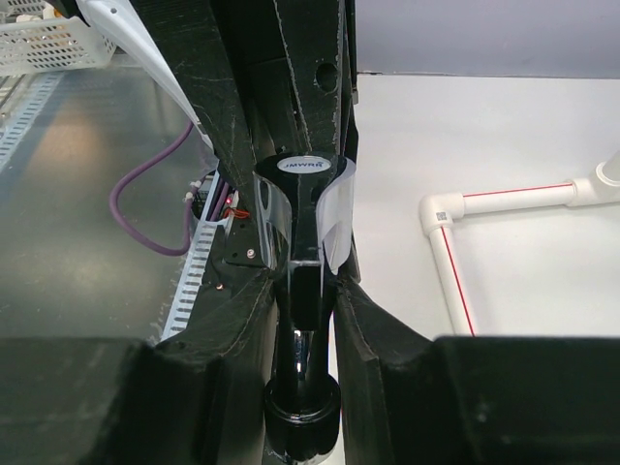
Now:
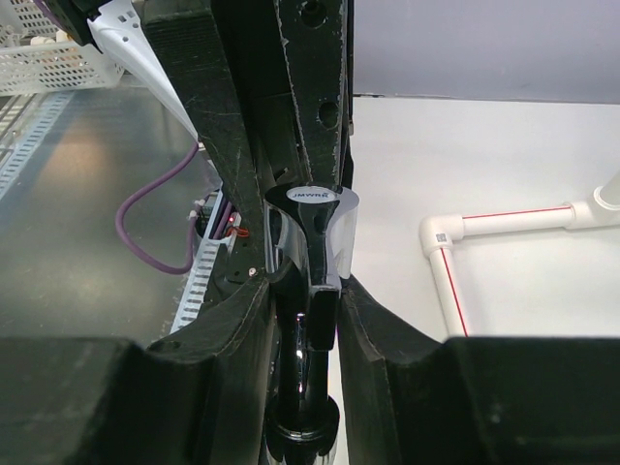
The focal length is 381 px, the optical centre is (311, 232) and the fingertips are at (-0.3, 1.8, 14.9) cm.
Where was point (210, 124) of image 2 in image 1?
[202, 91]
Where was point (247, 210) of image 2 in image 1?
[244, 183]
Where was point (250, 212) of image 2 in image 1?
[247, 185]
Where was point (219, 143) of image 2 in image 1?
[212, 112]
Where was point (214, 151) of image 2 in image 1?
[207, 121]
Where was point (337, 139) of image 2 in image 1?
[337, 105]
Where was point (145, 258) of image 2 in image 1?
[142, 239]
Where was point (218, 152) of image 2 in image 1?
[212, 122]
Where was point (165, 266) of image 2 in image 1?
[162, 248]
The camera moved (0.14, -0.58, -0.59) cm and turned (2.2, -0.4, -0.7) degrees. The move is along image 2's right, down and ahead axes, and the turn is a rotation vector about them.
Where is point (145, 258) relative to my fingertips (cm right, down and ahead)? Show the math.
In image 1: (142, 239)
Lens distortion: small
Without the rotation = (142, 239) rotated by (-2.2, 0.4, 0.7) degrees = (145, 252)
Shift in y = 252 - 258 = -6 px, too small to triangulate
Estimated depth ≈ 35.3 cm
Right of the camera = (x - centre x) × depth / focal length = (145 - 311) × 35.3 / 381 = -15.4 cm
Down from the camera = (y - centre y) × depth / focal length = (258 - 232) × 35.3 / 381 = 2.4 cm
Offset = (right, down, depth) - fingertips = (-15.4, 2.4, 35.3) - (-0.3, 1.8, 14.9) = (-15.1, 0.6, 20.4) cm
Would the fingertips close on that exact spot? no
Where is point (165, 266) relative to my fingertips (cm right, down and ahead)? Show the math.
In image 1: (162, 248)
Lens distortion: small
Without the rotation = (162, 248) rotated by (-2.2, 0.4, 0.7) degrees = (164, 261)
Shift in y = 261 - 266 = -5 px, too small to triangulate
Estimated depth ≈ 36.9 cm
Right of the camera ≈ -14.3 cm
Down from the camera ≈ 3.4 cm
Offset = (right, down, depth) - fingertips = (-14.3, 3.4, 36.9) - (-0.3, 1.8, 14.9) = (-14.0, 1.6, 22.0) cm
Would the fingertips close on that exact spot? no
